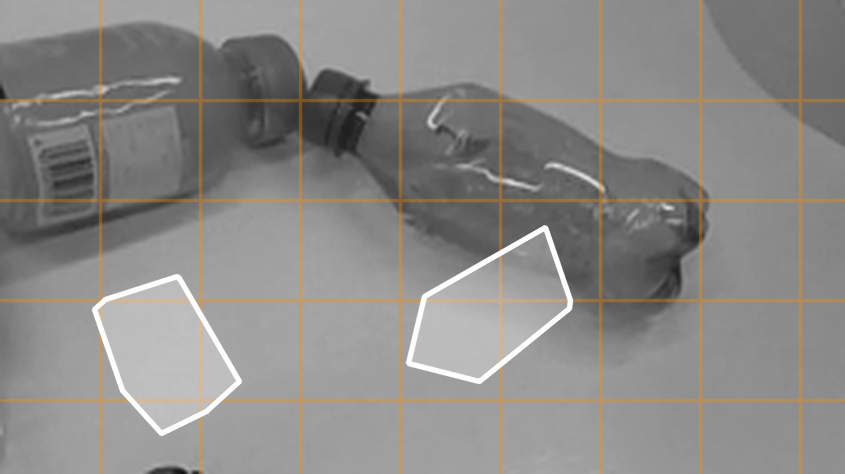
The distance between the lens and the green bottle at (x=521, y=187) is 44.7 centimeters.
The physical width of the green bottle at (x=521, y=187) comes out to 5.9 centimeters.
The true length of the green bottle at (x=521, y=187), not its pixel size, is 15.6 centimeters.
